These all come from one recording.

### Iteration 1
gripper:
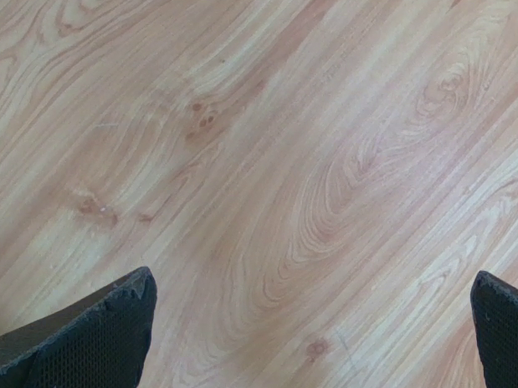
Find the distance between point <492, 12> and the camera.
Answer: Around 14.3 inches.
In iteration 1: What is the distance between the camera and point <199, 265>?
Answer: Around 14.1 inches.

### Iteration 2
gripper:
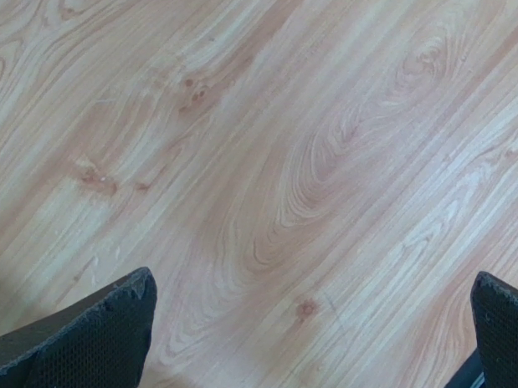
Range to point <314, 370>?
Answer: Around 15.0 inches.
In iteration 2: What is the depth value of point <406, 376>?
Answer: Around 15.0 inches.
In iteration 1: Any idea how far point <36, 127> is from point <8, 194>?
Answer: Around 1.8 inches.
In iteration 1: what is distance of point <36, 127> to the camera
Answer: Around 13.9 inches.
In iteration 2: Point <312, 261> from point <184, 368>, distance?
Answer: Around 4.6 inches.
